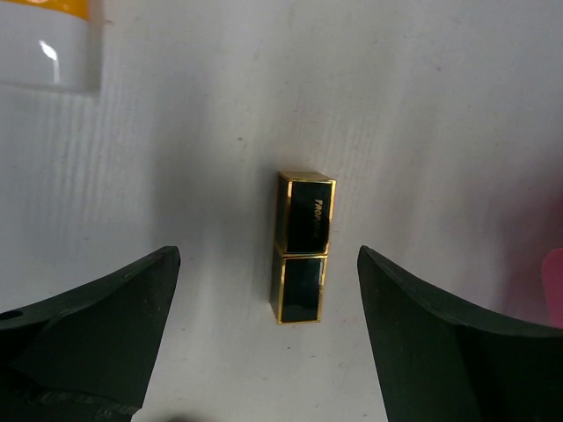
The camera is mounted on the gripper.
Q: In this picture, how far from the camera is the black-and-gold lipstick tube at pixel <303, 248>?
A: 4.6 cm
B: 8.7 cm
C: 16.3 cm
A: C: 16.3 cm
Q: What's the camera depth reading for point <419, 96>?
A: 17.9 cm
B: 12.1 cm
A: A: 17.9 cm
Q: Which is the more faraway one, point <307, 32> or point <186, 409>?
A: point <307, 32>
B: point <186, 409>
A: B: point <186, 409>
Q: Let me know the depth of point <247, 76>.
A: 15.8 cm
B: 24.5 cm
A: A: 15.8 cm
Q: Point <290, 183>: more than 8 cm from the lens or not?
A: No
B: Yes
A: B: Yes
Q: does the camera sit more than 6.9 cm from point <222, 79>
A: Yes
B: No
A: A: Yes
Q: I want to know how far point <409, 15> is from the camera.
A: 49.5 cm
B: 16.7 cm
C: 23.9 cm
D: 34.4 cm
A: B: 16.7 cm
Q: Next, the distance between the black-and-gold lipstick tube at pixel <303, 248> and point <409, 15>.
A: 4.2 cm
B: 7.3 cm
C: 12.5 cm
A: C: 12.5 cm
